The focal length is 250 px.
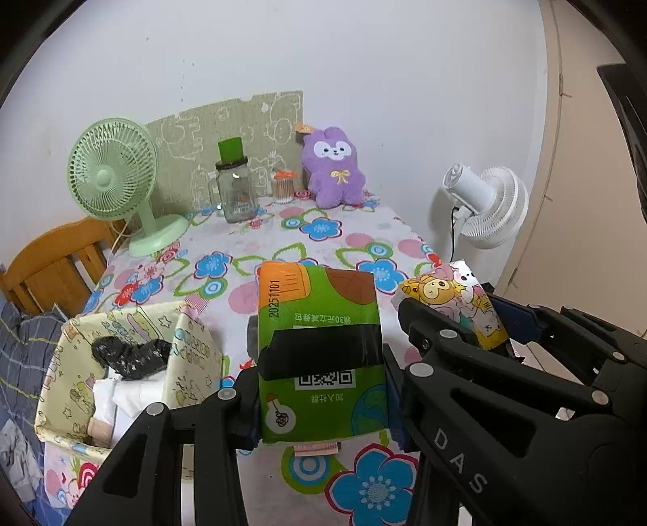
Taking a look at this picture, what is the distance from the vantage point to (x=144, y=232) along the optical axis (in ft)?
1.63

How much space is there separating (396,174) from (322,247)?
444 mm

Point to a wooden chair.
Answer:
[52, 268]

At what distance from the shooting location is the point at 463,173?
1.878 ft

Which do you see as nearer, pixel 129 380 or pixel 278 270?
pixel 278 270

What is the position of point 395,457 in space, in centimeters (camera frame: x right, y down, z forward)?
(6.4, 16.0, 18.2)

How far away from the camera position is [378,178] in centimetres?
70.1

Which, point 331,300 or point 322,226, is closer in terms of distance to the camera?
point 331,300

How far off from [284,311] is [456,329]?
68 millimetres

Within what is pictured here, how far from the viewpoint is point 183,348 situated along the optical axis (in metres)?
0.17

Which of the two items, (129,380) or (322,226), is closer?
(129,380)

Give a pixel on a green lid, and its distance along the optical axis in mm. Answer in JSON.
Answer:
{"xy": [230, 150], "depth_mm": 434}

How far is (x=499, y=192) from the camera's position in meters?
0.58

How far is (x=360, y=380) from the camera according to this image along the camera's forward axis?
8.9 centimetres

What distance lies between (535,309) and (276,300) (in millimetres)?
128

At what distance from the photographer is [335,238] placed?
454 mm

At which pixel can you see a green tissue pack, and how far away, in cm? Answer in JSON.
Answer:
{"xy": [320, 344], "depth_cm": 9.0}

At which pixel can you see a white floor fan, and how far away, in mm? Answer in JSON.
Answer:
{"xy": [486, 202], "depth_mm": 606}

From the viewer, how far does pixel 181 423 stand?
63 millimetres

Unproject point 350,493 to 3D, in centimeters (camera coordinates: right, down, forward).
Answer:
(2.1, 18.3, 15.8)

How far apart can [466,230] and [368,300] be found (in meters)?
0.74

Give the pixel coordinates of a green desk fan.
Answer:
(116, 178)

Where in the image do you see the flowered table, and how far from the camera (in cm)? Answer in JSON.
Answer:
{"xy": [323, 230], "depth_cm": 48.2}
